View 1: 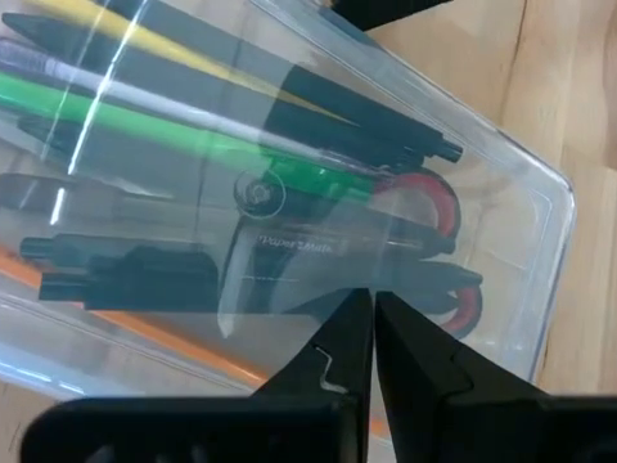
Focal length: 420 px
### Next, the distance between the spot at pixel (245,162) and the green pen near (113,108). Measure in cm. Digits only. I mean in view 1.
4.1

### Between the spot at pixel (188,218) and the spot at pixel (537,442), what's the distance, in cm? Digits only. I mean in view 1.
11.2

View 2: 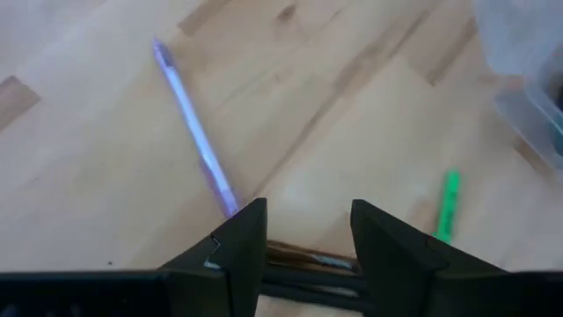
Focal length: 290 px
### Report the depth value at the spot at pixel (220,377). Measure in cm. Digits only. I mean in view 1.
12.7

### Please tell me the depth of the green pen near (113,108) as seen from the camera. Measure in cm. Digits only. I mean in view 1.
12.6

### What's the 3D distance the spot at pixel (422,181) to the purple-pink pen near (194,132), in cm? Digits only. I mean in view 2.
17.8

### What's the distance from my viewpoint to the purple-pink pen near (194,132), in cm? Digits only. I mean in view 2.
19.5

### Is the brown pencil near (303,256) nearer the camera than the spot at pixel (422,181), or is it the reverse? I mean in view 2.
brown pencil near (303,256)

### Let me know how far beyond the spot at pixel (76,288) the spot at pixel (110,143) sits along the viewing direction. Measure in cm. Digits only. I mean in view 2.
15.0

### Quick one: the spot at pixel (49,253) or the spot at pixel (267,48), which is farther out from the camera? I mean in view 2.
spot at pixel (267,48)

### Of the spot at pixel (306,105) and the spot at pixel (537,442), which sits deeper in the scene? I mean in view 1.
spot at pixel (306,105)

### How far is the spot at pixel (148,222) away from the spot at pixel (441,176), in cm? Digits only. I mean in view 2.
22.2

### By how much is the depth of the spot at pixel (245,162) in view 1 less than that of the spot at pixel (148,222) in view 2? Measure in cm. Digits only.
4.9

